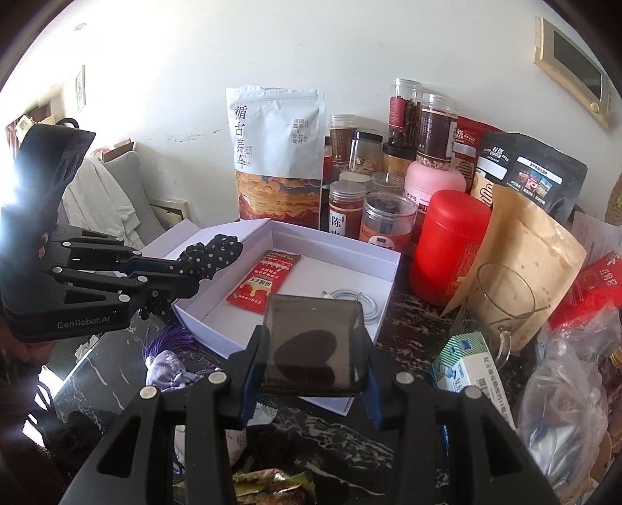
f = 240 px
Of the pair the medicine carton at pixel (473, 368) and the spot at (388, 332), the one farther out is the spot at (388, 332).
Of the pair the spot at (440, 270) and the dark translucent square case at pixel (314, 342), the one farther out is the spot at (440, 270).
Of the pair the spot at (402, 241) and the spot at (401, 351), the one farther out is the spot at (402, 241).
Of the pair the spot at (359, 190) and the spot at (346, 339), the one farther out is the spot at (359, 190).
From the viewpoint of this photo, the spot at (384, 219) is 0.324 meters away.
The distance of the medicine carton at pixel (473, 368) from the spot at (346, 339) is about 0.172 meters.
